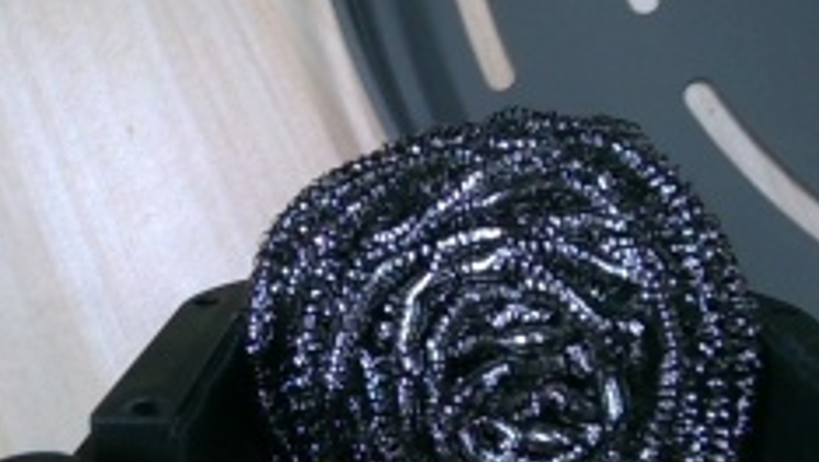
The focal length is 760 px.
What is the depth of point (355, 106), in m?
0.196
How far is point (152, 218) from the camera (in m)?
0.201
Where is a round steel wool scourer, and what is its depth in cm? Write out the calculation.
Location: (505, 320)
Edge pixels: (270, 426), (754, 314)
Size in pixels = √((754 − 270)² + (426 − 314)²) = 497 px
Real size ≈ 4.6 cm
Distance = focal length × real size ÷ size in pixels = 760 × 4.6 ÷ 497 = 7.0 cm
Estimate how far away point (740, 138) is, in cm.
18.5
